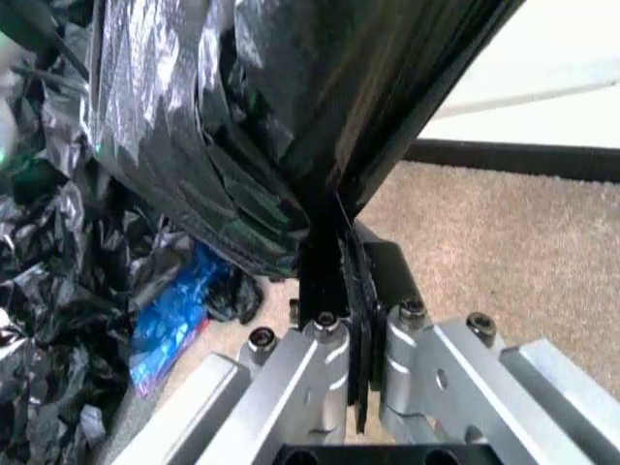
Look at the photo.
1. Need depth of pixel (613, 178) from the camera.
47.4 cm
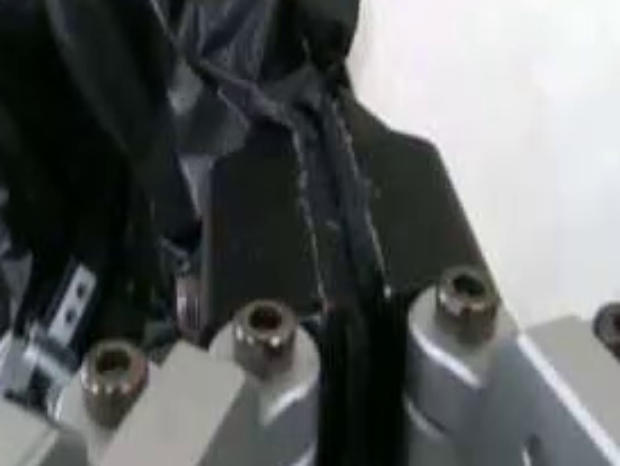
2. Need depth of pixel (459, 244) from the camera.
10.7 cm
